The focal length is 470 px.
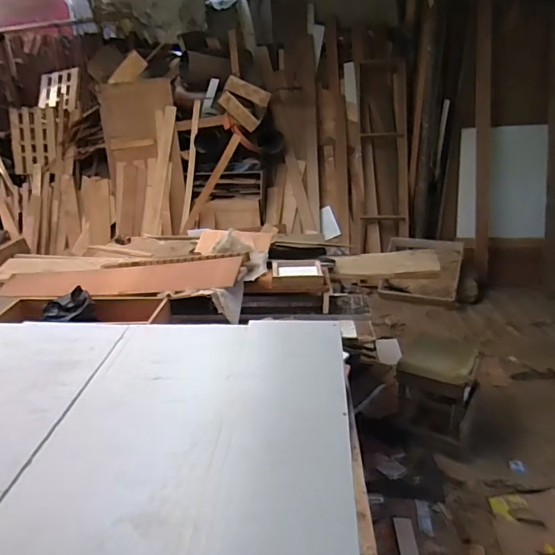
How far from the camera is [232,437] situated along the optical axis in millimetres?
517

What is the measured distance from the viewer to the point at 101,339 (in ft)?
2.366

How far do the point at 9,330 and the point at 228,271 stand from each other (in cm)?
93.0

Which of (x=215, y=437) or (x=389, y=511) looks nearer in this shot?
(x=215, y=437)

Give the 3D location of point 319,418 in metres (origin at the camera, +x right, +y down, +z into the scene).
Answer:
(0.047, 0.159, 0.529)

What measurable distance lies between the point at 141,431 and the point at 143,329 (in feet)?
0.814

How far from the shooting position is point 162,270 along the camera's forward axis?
73.71 inches

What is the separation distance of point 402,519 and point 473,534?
0.849 ft

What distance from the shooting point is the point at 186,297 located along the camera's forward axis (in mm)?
1635

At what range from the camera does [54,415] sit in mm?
564

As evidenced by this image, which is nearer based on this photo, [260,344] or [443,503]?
[260,344]

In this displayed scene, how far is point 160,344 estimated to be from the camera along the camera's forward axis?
70.9cm

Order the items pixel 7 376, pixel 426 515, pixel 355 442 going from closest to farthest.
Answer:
pixel 7 376 → pixel 355 442 → pixel 426 515

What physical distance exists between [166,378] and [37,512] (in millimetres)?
221

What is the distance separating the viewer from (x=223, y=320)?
5.126ft

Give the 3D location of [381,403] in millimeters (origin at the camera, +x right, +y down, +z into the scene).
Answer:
(478, 583, 2158)

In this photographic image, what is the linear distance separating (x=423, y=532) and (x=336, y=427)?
1531 millimetres

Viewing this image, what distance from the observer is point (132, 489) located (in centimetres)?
46.2

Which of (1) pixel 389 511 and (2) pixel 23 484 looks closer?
(2) pixel 23 484

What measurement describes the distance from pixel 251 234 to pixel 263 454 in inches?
57.86

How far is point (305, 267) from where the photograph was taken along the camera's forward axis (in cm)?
174.2

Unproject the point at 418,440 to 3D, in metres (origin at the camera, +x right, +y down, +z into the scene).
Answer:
(0.620, 0.718, 2.068)

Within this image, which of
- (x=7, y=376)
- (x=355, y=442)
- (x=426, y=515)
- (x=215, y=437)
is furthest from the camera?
(x=426, y=515)
